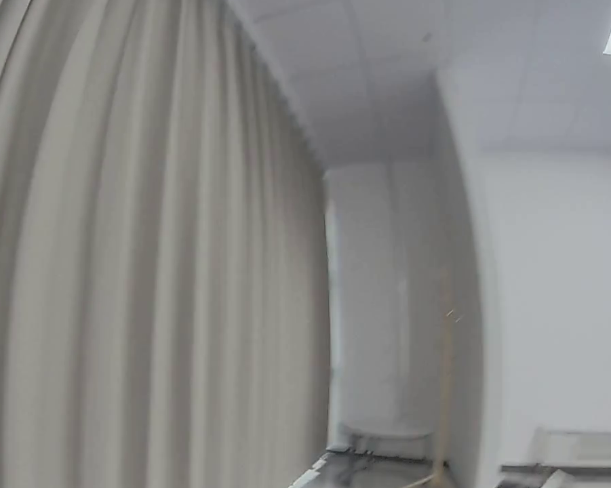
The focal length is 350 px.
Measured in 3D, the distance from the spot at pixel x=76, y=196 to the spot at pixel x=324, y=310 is 2.34 metres.
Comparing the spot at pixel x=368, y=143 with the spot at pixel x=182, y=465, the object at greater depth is the spot at pixel x=368, y=143.
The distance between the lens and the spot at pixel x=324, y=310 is 2.89 metres.
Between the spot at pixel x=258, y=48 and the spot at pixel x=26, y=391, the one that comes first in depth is the spot at pixel x=26, y=391.
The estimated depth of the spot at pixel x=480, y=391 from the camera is 1.86 metres.
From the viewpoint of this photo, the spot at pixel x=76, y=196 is 0.76 metres away.
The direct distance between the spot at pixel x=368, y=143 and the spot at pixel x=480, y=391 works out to 2.10 metres.
